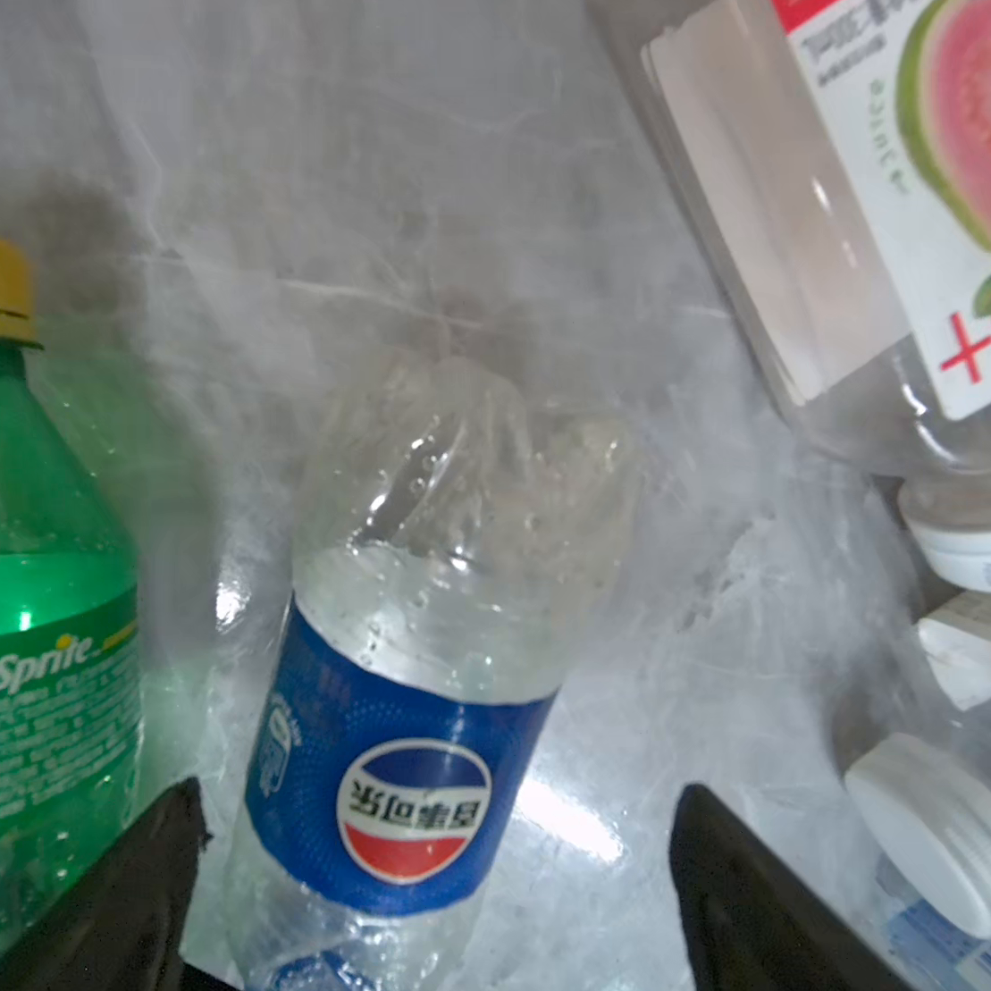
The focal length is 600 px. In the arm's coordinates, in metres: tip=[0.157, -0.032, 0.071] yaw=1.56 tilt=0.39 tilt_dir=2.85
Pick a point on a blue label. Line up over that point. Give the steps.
Blue label: at (386, 771)
Going straight down, the gripper lands at: (430, 805)
Gap right in the image ≈ -0.007 m
Gap up in the image ≈ 0.006 m
Image right, in the arm's axes = (cos(yaw), sin(yaw)) = (cos(1.56), sin(1.56)) = (0.011, 1.000)
Image up, in the arm's axes = (-sin(yaw), cos(yaw)) = (-1.000, 0.011)
Move = gap right × image right + gap up × image up = -0.007 × (0.011, 1.000) + 0.006 × (-1.000, 0.011) = (-0.006, -0.007) m
Goal = tip + move = (0.157, -0.032) + (-0.006, -0.007) = (0.151, -0.039) m
Length of the move = √((-0.006)² + (-0.007)²) = 0.009 m
Lined up already (within 0.02 m)? 0.009 < 0.02, so yes
